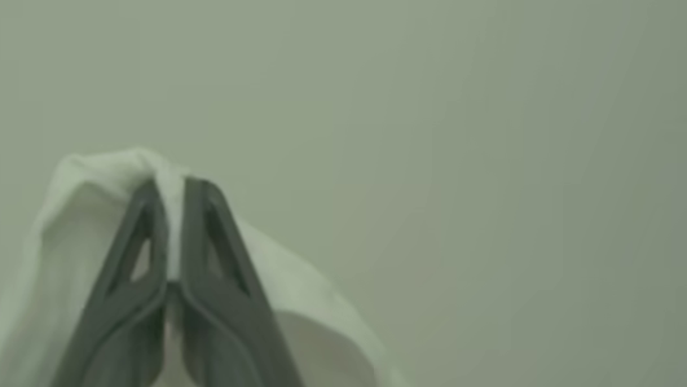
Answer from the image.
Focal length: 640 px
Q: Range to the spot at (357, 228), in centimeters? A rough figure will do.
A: about 39 centimeters
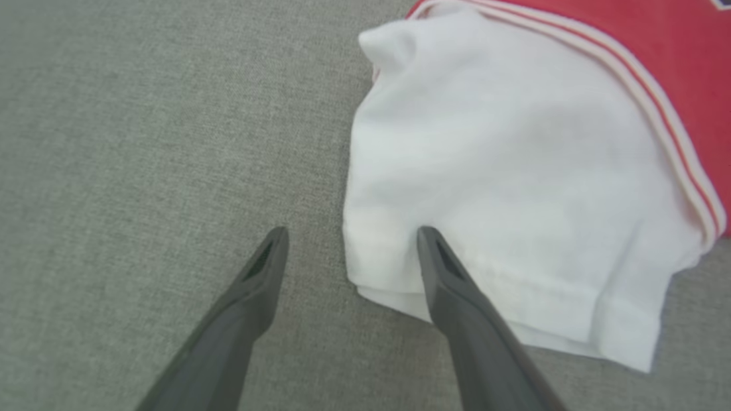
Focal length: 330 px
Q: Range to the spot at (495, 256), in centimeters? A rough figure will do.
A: about 10 centimeters
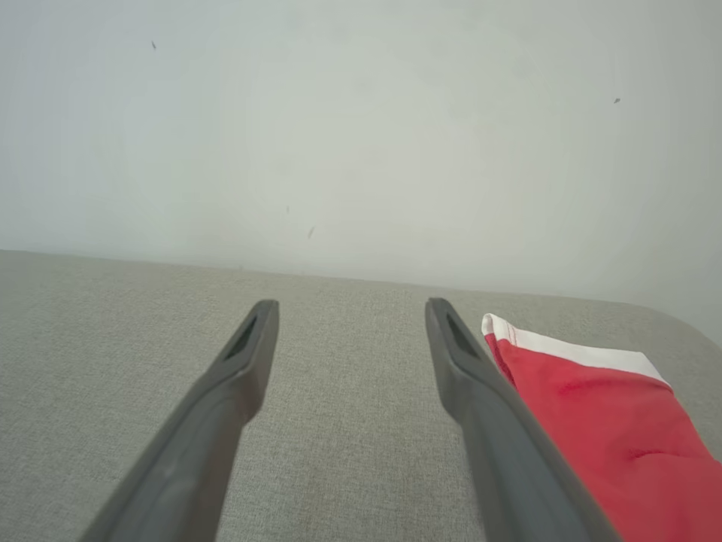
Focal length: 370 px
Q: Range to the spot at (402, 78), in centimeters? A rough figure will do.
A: about 44 centimeters
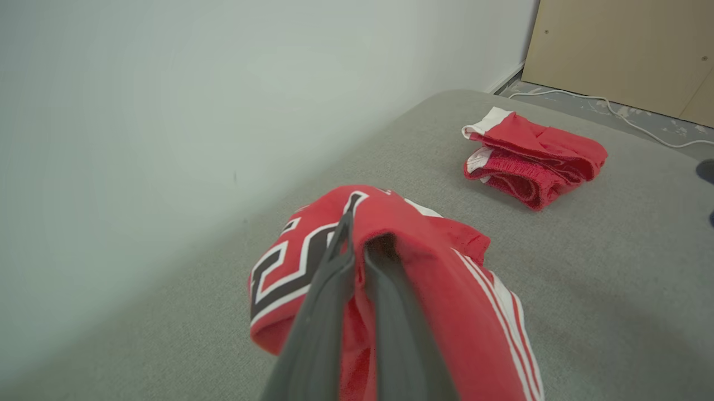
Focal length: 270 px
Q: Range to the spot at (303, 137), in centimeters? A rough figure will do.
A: about 52 centimeters
